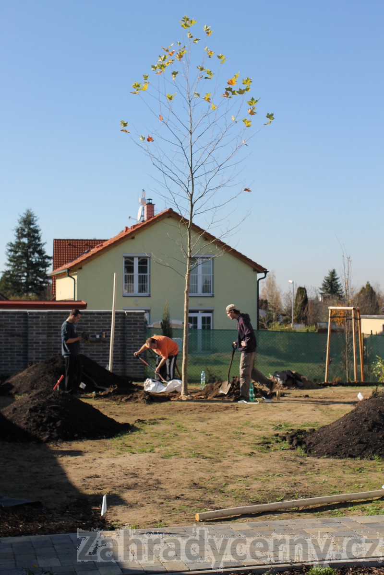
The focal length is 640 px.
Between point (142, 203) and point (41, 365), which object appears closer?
point (41, 365)

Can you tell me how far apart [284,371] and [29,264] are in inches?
2202

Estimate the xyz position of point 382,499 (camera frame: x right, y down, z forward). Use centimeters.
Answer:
(183, 204, 609)

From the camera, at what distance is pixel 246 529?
4984mm

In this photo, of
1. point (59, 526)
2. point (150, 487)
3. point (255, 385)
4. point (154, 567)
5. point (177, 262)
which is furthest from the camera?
point (177, 262)

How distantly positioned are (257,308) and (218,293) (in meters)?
2.49

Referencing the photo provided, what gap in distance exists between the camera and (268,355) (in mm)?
18250

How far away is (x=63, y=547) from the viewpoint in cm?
449

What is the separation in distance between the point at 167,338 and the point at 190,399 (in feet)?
6.04

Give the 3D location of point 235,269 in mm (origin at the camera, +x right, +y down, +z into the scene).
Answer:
(2664, -1121, 38531)

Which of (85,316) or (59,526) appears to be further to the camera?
(85,316)

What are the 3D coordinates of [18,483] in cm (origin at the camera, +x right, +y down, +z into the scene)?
(-187, 212, 685)

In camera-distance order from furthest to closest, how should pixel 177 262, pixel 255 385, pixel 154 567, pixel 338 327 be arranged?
pixel 338 327 → pixel 177 262 → pixel 255 385 → pixel 154 567

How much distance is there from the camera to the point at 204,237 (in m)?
34.2

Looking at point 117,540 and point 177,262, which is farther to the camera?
point 177,262

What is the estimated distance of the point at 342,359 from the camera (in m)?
19.4

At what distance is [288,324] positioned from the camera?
57.3 metres

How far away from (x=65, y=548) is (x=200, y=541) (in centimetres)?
99

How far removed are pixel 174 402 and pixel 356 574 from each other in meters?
9.57

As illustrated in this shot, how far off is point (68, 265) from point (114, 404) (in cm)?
2468

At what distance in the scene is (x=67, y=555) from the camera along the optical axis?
171 inches

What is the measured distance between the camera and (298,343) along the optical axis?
61.2ft

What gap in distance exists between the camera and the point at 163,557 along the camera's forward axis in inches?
171
